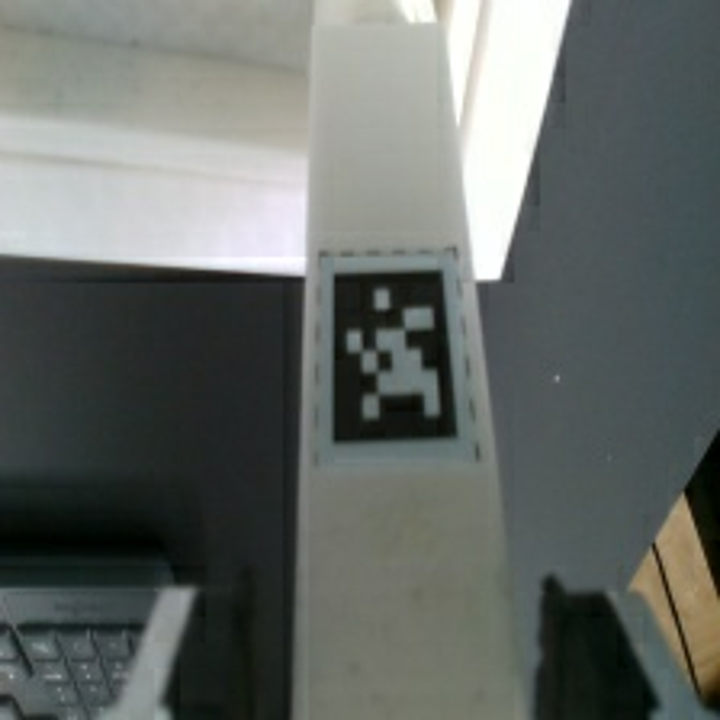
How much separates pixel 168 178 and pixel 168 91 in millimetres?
14

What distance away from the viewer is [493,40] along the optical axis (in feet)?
0.443

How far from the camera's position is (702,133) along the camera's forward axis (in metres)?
0.187

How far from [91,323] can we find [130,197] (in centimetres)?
7.8

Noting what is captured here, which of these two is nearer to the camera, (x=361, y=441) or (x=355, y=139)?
(x=361, y=441)

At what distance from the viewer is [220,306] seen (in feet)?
0.676

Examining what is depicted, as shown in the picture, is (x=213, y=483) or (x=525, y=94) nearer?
(x=525, y=94)

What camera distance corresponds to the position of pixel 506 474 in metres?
0.270

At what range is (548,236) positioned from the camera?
0.202m

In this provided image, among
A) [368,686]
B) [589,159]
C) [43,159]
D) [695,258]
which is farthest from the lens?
[695,258]

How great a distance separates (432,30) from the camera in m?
0.108

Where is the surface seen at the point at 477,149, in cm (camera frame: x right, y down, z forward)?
(3.3, -3.4, 14.9)

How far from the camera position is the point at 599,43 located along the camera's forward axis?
0.169 meters

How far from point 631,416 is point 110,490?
260 mm

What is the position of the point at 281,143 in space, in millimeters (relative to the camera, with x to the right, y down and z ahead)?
(-23, -33, 140)

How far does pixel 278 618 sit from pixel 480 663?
27.4 centimetres

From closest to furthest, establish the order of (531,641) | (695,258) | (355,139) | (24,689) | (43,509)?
(355,139), (695,258), (43,509), (24,689), (531,641)

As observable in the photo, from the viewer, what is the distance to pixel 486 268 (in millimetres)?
168

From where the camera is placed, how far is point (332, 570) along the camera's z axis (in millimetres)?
69

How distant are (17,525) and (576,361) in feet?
0.919

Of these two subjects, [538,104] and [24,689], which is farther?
[24,689]

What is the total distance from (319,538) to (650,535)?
0.997 ft

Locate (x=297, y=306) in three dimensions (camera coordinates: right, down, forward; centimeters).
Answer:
(-2.8, -1.1, 20.9)
